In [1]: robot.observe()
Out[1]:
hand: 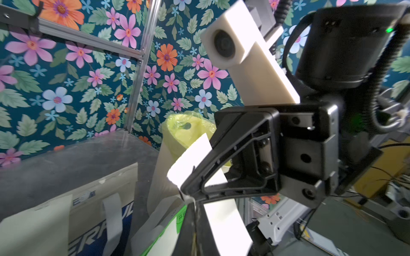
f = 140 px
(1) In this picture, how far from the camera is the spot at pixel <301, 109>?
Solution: 10.3cm
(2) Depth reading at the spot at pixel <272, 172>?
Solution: 11.7cm
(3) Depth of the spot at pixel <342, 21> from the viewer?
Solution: 11.7cm
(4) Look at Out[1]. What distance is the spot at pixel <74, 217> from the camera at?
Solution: 21.0cm
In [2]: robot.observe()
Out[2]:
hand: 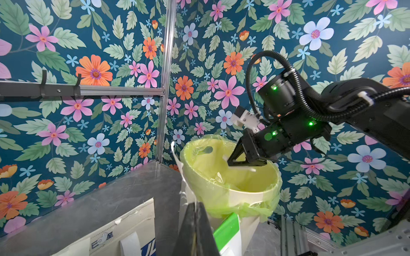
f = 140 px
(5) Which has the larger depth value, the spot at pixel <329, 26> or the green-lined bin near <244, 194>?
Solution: The spot at pixel <329, 26>
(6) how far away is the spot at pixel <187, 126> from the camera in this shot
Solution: 80.3cm
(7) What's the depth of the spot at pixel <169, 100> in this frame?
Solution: 82.7cm
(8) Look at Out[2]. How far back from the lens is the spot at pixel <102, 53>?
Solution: 51.4cm
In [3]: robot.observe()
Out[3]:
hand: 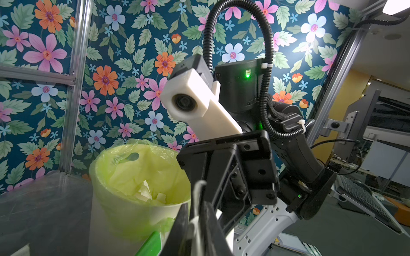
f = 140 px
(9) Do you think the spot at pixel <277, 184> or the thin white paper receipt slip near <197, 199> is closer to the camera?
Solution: The thin white paper receipt slip near <197, 199>
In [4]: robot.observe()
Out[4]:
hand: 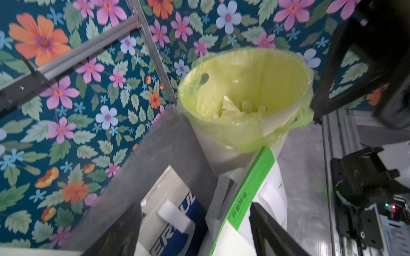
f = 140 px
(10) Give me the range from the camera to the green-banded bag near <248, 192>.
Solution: 21.5cm
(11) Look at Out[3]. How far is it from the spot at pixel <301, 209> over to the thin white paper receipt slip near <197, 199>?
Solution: 34.8cm
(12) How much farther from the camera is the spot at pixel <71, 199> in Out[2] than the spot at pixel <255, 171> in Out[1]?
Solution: 43.7cm
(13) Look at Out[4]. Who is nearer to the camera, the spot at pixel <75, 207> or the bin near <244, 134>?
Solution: The bin near <244, 134>
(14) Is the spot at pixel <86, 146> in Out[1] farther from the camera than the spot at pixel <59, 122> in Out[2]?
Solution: Yes
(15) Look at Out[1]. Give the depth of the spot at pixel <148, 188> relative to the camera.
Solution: 57.1cm
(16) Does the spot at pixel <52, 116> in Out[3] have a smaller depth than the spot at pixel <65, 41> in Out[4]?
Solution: No
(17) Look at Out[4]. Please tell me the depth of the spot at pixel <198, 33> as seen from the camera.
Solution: 55.7cm
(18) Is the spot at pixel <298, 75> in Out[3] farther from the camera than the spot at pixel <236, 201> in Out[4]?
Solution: Yes
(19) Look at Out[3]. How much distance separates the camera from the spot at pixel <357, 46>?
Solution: 52.0cm
